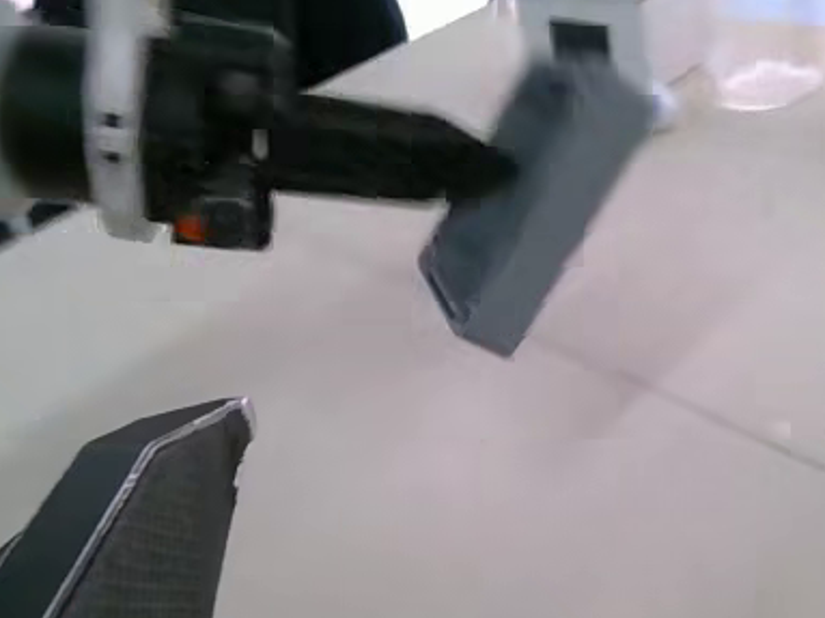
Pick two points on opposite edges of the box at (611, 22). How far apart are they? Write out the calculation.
Physical size ~ 13.4 cm
Opposite edges: (522, 22), (709, 22)
Size in the image = 709 - 522 = 187 px
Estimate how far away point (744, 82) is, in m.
0.556
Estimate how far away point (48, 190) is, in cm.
23.8
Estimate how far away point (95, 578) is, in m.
0.064
